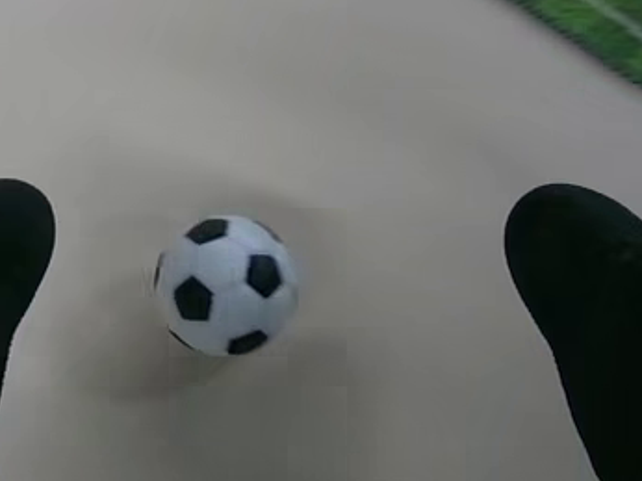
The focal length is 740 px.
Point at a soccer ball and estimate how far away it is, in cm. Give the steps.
Location: (223, 285)
Edges: (175, 338), (277, 236)
Size in the image = √((277 − 175)² + (338 − 236)²) = 144 px
Physical size ≈ 2.1 cm
Depth = focal length × physical size / size in the image = 740 × 2.1 / 144 = 10.8 cm
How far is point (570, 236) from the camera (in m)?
0.09
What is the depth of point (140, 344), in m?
0.12
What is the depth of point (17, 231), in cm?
9.6
